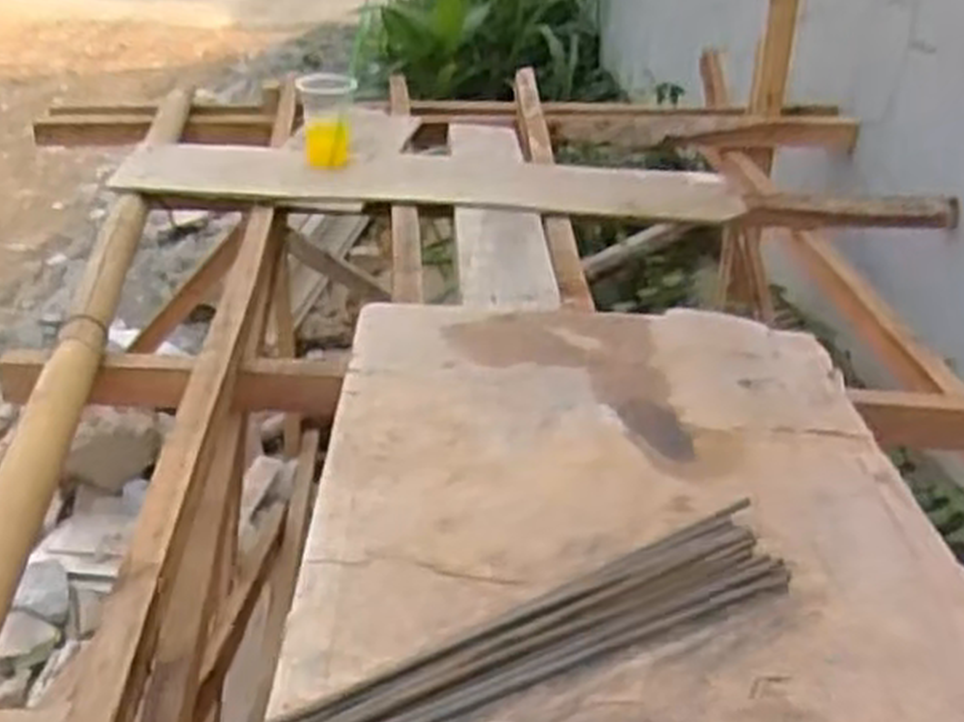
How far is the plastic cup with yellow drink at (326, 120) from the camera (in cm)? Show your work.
Endpoints: (325, 72), (325, 169)
Physical size ≈ 14.9 cm
Size in the image = 169 − 72 = 97 px
Focal length ≈ 1100 px
Distance from the camera = focal length × physical size / size in the image = 1100 × 14.9 / 97 = 169.0 cm
